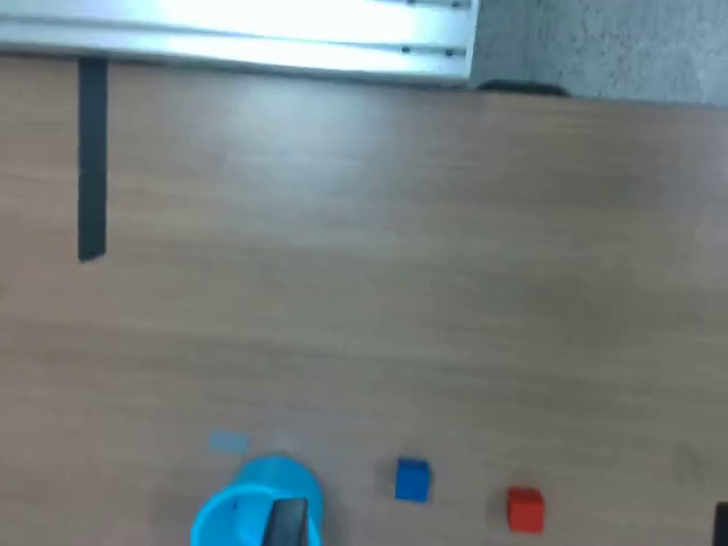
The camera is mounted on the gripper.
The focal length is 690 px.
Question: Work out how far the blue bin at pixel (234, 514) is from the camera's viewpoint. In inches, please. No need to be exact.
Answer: 23 in.

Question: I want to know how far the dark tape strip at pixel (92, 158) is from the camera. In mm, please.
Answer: 564 mm.

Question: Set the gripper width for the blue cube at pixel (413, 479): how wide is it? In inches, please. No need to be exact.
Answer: 1 in.

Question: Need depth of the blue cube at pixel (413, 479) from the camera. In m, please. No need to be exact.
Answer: 0.56 m.

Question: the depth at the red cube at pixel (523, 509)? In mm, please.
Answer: 554 mm.

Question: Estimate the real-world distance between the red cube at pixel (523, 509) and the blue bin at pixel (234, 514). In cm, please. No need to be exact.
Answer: 24 cm.

